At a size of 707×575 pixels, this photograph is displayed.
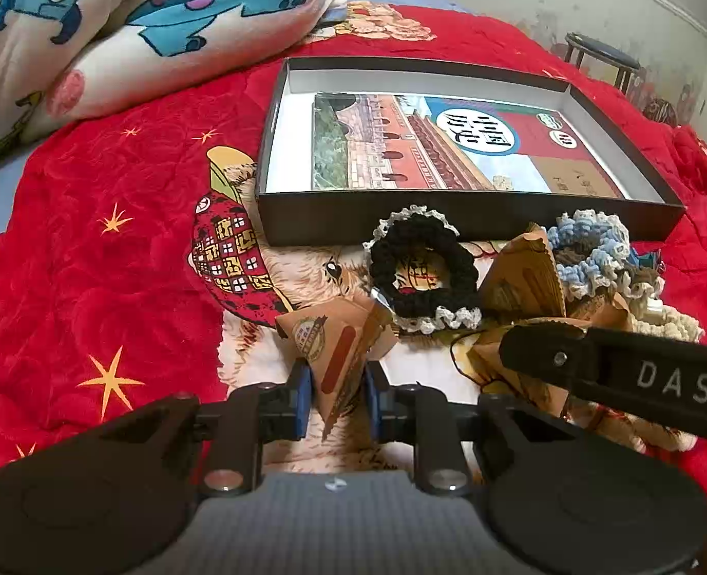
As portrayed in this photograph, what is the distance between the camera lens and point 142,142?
11.15 inches

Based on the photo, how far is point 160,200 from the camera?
0.771 ft

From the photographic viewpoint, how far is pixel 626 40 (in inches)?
49.07

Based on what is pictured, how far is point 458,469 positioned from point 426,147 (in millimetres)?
267

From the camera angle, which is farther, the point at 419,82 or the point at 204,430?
the point at 419,82

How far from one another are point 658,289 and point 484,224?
0.12 meters

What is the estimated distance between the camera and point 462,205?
205 mm

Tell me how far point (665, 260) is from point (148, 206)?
0.38m

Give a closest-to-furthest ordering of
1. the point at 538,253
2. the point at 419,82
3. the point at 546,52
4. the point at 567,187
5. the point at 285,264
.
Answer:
the point at 538,253 < the point at 285,264 < the point at 567,187 < the point at 419,82 < the point at 546,52

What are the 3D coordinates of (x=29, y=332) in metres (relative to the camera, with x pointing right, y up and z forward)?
(-0.186, -0.028, 0.160)

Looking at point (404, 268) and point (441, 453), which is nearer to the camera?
point (441, 453)

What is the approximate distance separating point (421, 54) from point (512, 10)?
113.2 centimetres

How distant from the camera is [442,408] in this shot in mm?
91

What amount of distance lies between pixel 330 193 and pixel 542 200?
0.12 m

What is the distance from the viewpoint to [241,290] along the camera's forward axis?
199mm

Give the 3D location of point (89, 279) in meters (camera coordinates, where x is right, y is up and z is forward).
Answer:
(-0.145, 0.004, 0.175)

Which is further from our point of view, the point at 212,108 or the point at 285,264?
the point at 212,108

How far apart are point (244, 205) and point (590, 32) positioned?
6.142 feet

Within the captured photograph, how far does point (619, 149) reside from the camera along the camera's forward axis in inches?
11.25

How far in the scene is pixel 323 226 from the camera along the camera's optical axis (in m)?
0.21

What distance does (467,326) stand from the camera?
179mm

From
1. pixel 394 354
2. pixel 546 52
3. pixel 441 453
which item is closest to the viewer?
pixel 441 453

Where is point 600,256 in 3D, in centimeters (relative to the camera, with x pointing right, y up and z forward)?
(12.8, 1.5, 16.7)
